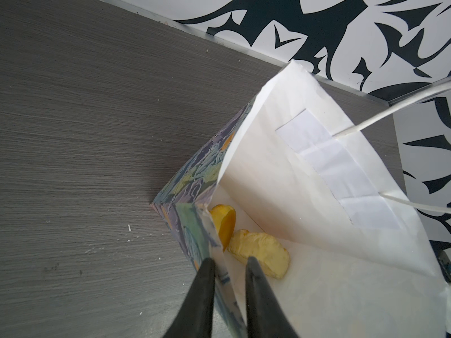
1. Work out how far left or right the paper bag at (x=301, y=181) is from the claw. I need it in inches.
Right 3.1 inches
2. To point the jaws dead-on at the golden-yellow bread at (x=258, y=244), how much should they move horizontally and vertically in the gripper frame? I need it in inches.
Right 1.7 inches; down 4.3 inches
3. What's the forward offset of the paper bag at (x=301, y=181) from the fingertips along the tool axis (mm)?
Approx. 104 millimeters
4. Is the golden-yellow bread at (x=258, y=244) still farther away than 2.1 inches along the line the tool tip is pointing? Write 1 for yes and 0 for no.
1
